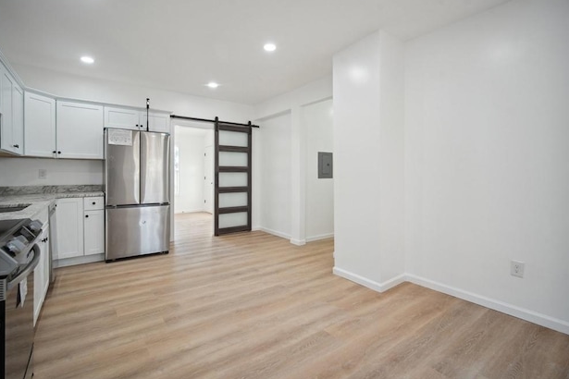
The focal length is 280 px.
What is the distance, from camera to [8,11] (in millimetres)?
2554

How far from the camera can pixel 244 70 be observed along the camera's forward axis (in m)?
4.02

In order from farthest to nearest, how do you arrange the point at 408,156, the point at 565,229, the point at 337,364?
the point at 408,156, the point at 565,229, the point at 337,364

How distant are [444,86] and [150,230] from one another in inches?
162

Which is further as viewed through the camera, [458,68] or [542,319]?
[458,68]

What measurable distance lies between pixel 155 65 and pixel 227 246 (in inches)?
113

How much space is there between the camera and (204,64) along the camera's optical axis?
378 centimetres

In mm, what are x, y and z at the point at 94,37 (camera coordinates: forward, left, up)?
(3030, 2014, 1616)

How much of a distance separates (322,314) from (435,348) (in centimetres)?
86

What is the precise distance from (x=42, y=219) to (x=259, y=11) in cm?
261

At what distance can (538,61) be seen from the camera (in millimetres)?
2260

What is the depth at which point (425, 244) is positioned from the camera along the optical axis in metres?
3.04

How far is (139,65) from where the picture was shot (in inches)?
148

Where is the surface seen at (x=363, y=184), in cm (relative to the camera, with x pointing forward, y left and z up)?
(308, -85, 5)

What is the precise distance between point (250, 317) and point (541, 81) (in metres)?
3.02

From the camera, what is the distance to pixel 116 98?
445 cm

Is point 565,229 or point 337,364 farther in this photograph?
point 565,229

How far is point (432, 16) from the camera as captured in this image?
2.65m

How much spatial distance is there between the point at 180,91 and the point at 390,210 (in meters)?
4.02

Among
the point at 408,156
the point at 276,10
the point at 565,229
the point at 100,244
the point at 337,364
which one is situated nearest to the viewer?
the point at 337,364

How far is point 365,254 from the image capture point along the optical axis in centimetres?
306

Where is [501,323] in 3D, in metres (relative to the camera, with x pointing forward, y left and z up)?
(2.27, -1.74, -1.08)

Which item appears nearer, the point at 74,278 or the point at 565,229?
the point at 565,229
